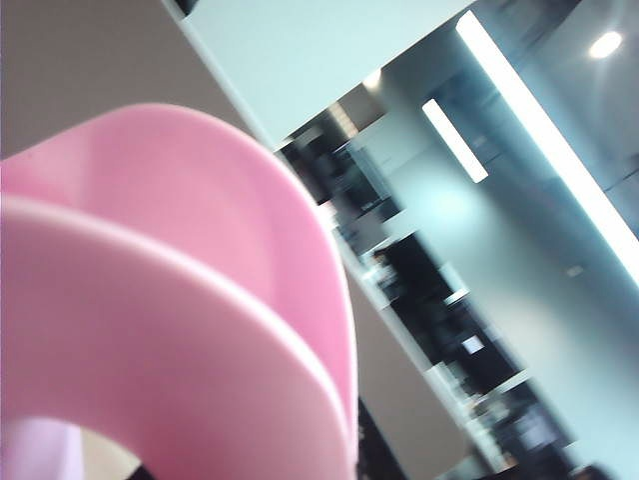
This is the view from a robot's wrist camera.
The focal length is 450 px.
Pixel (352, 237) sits 3948mm from the camera.
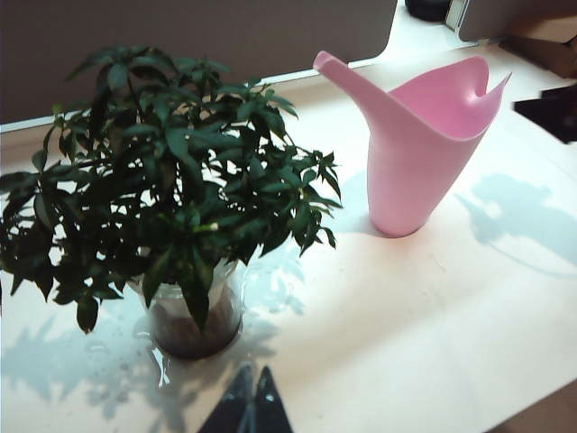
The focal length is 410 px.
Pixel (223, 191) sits 260mm from the camera.
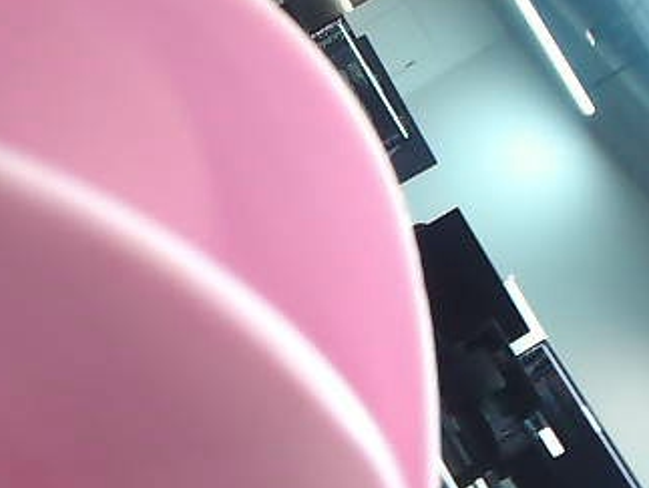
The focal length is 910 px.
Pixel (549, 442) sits 3815mm from the camera.
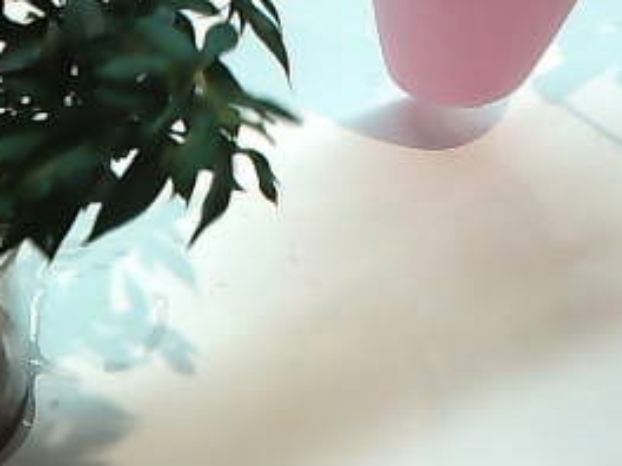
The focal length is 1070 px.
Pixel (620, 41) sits 701mm from the camera.
